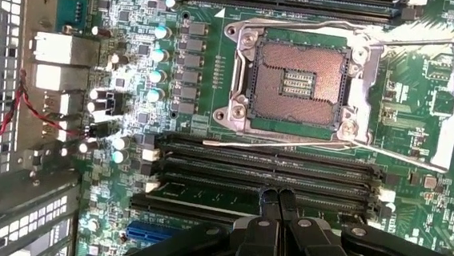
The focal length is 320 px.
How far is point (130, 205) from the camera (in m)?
0.211
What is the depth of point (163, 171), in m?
0.208
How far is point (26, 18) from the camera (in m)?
0.183
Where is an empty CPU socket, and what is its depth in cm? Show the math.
Location: (293, 83)
Opposite edges: (252, 76), (343, 90)
Size in pixels = √((343 - 252)² + (90 - 76)²) = 92 px
Real size ≈ 5.8 cm
Depth = focal length · real size / size in pixels = 320 · 5.8 / 92 = 20.2 cm
